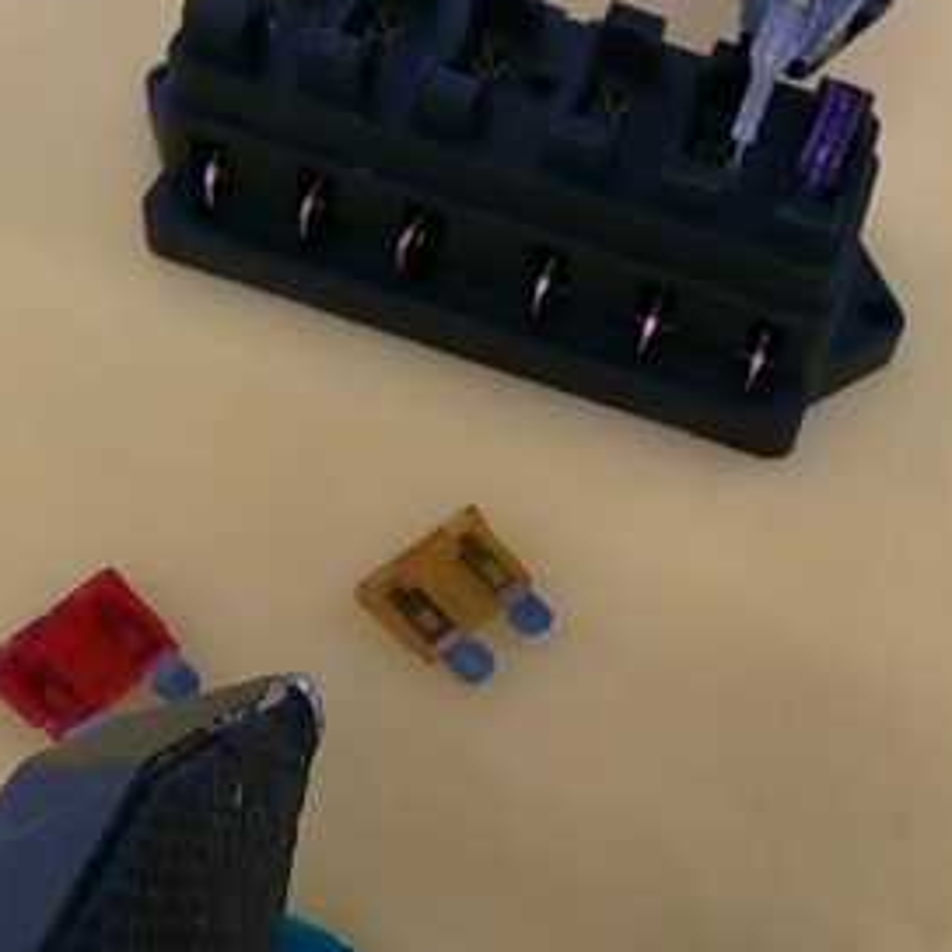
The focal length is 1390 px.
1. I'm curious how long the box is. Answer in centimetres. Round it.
10 cm.
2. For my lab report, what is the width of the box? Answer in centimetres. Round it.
5 cm.
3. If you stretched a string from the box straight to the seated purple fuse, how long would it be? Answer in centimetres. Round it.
4 cm.
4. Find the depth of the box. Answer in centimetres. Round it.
18 cm.
